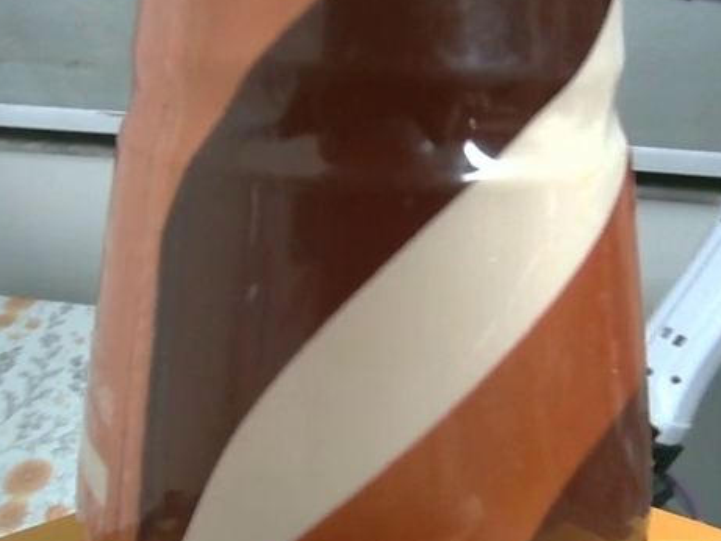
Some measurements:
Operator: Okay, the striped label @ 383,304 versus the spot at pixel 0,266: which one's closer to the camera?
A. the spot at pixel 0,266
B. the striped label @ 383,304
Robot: B
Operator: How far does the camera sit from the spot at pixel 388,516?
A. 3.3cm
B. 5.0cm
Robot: B
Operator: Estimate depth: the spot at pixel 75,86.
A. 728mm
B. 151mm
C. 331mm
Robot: A
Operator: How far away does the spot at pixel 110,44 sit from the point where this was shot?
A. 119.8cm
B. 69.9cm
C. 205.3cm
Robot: B
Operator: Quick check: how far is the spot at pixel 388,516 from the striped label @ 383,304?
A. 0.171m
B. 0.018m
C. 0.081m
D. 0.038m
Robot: B
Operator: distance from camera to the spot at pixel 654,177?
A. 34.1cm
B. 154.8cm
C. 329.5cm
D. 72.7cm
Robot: D
